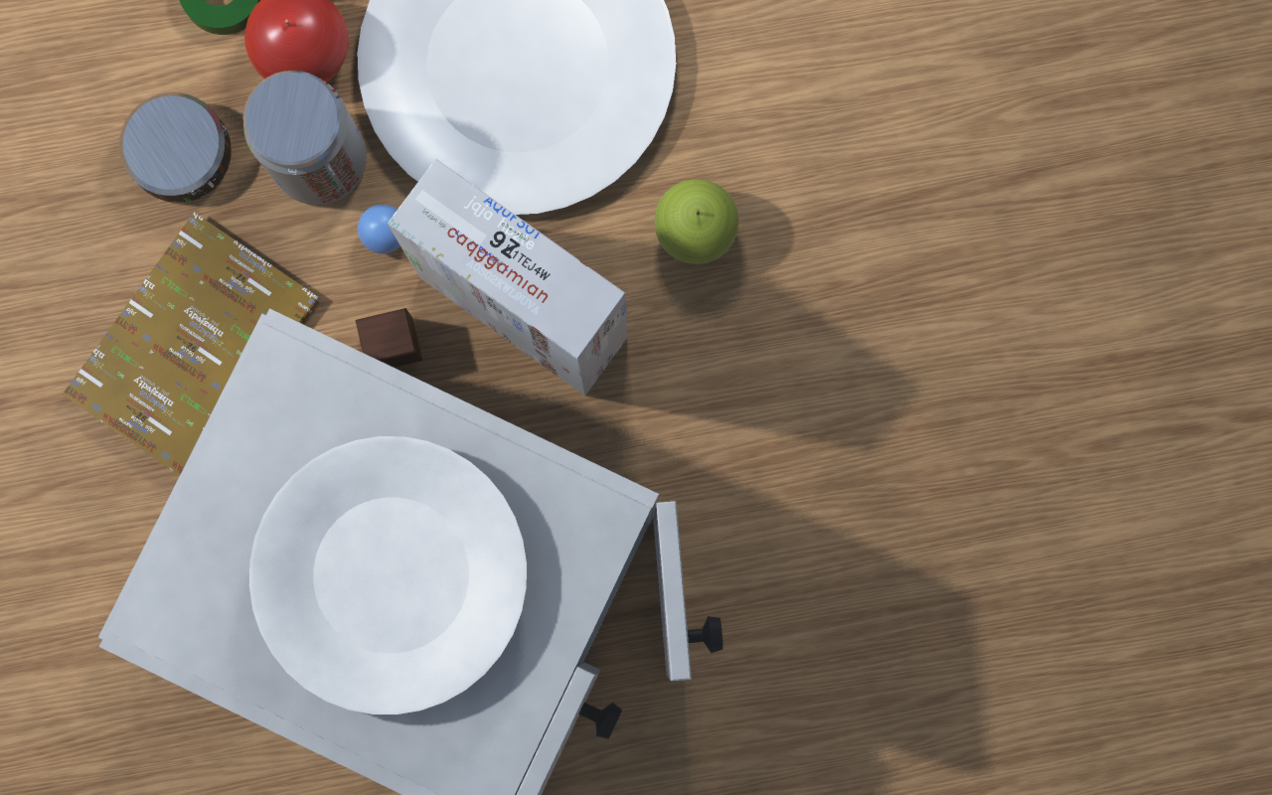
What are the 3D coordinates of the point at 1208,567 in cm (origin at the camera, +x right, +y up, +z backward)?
(45.9, -13.7, -160.1)

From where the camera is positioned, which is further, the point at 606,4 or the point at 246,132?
the point at 606,4

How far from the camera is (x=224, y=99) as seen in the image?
1.65 meters

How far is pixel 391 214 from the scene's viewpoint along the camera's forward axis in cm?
159.8

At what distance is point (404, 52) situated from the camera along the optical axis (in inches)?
64.57

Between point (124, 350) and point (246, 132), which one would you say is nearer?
point (246, 132)

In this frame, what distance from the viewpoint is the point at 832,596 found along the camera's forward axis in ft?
5.24

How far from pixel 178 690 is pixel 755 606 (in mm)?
464

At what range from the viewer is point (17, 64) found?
64.90 inches

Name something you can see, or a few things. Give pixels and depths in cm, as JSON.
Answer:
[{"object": "ball", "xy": [378, 230], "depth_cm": 159.2}, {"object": "jar", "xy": [304, 137], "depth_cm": 150.4}]

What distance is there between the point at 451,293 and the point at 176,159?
0.825 feet

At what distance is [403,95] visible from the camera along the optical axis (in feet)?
5.36

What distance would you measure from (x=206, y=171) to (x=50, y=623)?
0.38 meters

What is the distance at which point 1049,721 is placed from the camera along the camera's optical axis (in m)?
1.59

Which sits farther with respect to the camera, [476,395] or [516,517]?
[476,395]

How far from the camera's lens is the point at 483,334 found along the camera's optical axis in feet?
5.32

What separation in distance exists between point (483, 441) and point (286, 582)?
16.6 centimetres

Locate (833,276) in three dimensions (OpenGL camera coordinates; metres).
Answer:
(0.161, 0.098, -1.628)
